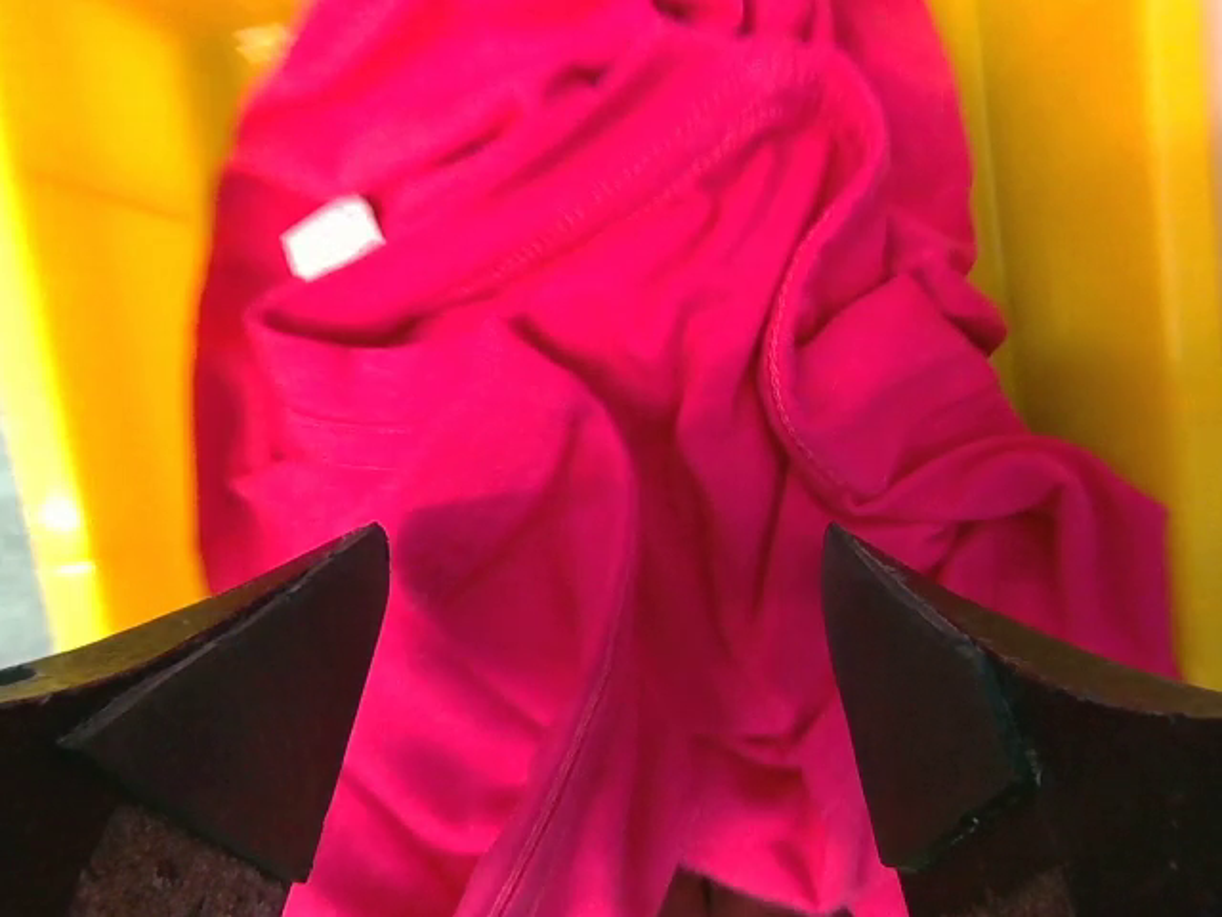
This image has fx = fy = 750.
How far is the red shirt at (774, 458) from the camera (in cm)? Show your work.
Real span ≈ 20.5 cm
Edges: (197, 458), (1095, 458)
Span in pixels = 1095 − 197 = 898 px
Depth = focal length × real span ÷ span in pixels = 750 × 20.5 ÷ 898 = 17.1 cm
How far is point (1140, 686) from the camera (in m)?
0.075
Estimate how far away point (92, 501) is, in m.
0.161
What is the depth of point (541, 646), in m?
0.161
